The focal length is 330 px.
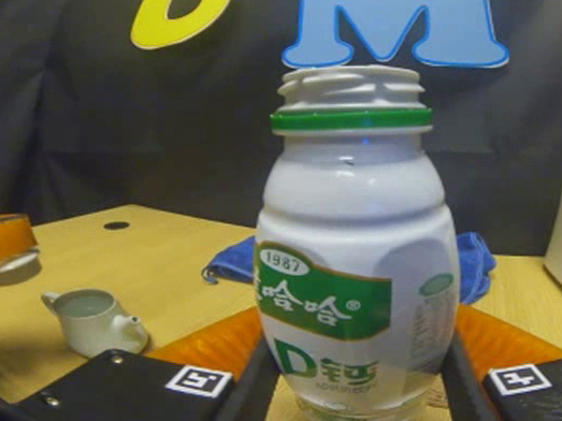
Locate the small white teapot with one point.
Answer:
(90, 320)

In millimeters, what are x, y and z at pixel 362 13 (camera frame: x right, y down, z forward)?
(112, -350, 406)

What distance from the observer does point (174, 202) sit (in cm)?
68.4

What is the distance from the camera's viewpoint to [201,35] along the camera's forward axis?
53.5 centimetres

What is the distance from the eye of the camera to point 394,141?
0.243 feet

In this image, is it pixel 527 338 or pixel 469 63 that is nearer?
pixel 527 338

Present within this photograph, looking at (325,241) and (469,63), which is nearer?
(325,241)

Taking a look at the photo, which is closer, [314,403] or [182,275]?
[314,403]

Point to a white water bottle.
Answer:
[354,256]

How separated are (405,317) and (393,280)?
15mm

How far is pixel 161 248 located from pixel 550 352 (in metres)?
0.513

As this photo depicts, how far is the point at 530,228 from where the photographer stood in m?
0.395

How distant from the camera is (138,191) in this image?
28.19 inches

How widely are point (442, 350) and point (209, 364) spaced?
3.14 inches

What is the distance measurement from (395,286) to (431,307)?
18mm

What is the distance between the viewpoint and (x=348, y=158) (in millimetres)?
75

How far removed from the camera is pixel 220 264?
1.292 feet

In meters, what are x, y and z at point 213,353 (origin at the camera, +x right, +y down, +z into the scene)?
(-0.026, 0.056, 0.101)

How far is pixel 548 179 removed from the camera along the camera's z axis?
360mm
